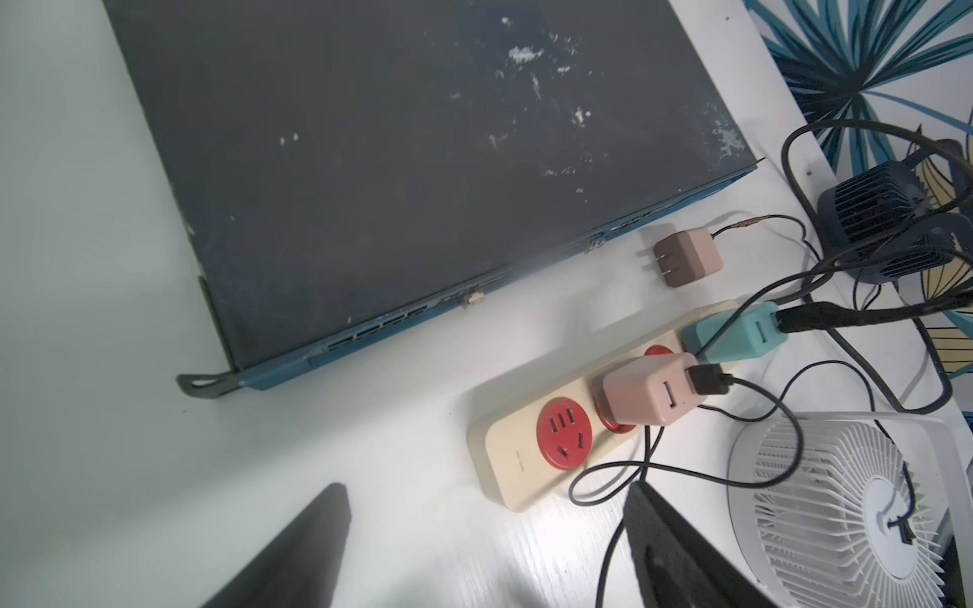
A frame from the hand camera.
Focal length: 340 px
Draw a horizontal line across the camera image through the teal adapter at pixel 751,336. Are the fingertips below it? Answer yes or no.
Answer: Yes.
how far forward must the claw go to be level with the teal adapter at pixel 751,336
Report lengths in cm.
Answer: The fingertips would draw level with the teal adapter at pixel 751,336 after a forward move of 11.6 centimetres.
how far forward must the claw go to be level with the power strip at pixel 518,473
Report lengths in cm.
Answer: The fingertips would draw level with the power strip at pixel 518,473 after a forward move of 6.2 centimetres.
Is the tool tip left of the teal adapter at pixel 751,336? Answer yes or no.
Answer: yes
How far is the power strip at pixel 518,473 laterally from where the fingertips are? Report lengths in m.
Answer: Measured left/right from the fingertips, the power strip at pixel 518,473 sits 0.018 metres right.
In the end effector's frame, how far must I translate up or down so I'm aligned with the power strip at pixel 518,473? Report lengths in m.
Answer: The up/down offset of the power strip at pixel 518,473 from the tool axis, in the gripper frame, is 0.071 metres down.
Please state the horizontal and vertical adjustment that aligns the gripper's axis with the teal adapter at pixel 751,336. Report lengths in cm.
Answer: The sideways and vertical offset from the gripper's axis to the teal adapter at pixel 751,336 is 16.4 centimetres right and 2.4 centimetres down.
